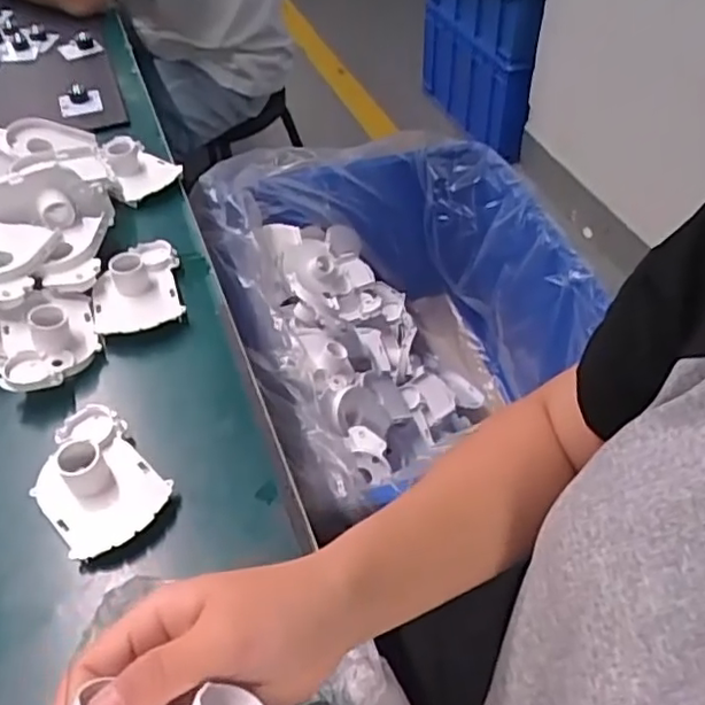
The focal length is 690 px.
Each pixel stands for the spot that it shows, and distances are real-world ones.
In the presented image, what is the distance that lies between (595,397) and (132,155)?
0.503m

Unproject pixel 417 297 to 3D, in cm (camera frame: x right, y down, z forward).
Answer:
(10.2, -8.6, 108.3)

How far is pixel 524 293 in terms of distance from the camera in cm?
87.0

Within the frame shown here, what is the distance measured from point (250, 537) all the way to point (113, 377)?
17.2cm

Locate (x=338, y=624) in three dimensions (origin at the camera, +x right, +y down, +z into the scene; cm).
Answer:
(-0.6, 11.0, 27.9)

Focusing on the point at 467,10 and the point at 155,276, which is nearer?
the point at 155,276

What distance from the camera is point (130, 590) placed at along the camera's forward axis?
387 millimetres

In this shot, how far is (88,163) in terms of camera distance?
631 mm

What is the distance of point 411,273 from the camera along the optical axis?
1.051 m

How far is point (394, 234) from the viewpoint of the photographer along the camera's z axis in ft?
3.288

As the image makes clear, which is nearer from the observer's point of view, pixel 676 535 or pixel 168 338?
pixel 676 535

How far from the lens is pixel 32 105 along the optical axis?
84.5 cm

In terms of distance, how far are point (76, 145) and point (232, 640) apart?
0.545 meters

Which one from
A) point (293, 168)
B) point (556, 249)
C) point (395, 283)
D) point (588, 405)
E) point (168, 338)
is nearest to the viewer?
point (588, 405)

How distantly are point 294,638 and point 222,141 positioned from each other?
3.641ft

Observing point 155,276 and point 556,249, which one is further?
point 556,249

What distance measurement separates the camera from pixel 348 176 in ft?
3.051

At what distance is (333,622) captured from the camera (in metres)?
0.276

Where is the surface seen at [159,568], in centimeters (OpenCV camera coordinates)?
(-11.7, 13.1, 41.8)

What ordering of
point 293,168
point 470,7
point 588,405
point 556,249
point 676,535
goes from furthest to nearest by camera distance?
point 470,7
point 293,168
point 556,249
point 588,405
point 676,535

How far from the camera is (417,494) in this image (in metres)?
0.359

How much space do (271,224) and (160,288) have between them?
35.7cm

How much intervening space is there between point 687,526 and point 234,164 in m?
0.743
